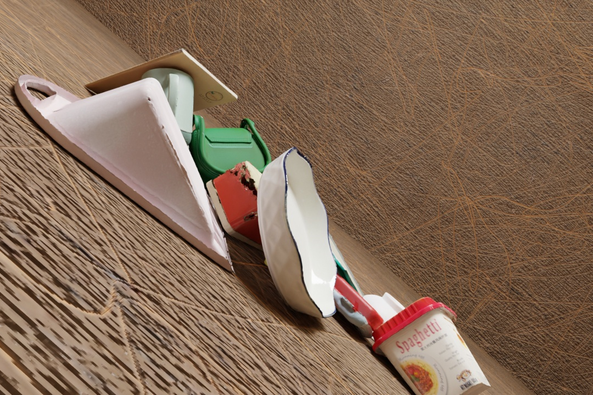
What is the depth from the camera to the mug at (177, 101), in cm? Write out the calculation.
Edge pixels: (144, 73), (191, 141)
Physical size parallel to the image plane ≈ 12.3 cm
Apparent size = sqrt((191 - 144)^2 + (141 - 73)^2) = 83 px
Focal length ≈ 500 px
Distance from the camera = focal length * physical size / apparent size = 500 * 12.3 / 83 = 74.1 cm
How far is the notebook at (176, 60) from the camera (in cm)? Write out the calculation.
Edge pixels: (102, 78), (235, 100)
Physical size parallel to the image plane ≈ 22.0 cm
Apparent size = sqrt((235 - 102)^2 + (100 - 78)^2) = 135 px
Distance from the camera = focal length * physical size / apparent size = 500 * 22.0 / 135 = 81.5 cm
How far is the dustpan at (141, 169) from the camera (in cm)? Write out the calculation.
Edge pixels: (14, 87), (228, 250)
Physical size parallel to the image plane ≈ 31.6 cm
Apparent size = sqrt((228 - 14)^2 + (250 - 87)^2) = 269 px
Distance from the camera = focal length * physical size / apparent size = 500 * 31.6 / 269 = 58.7 cm
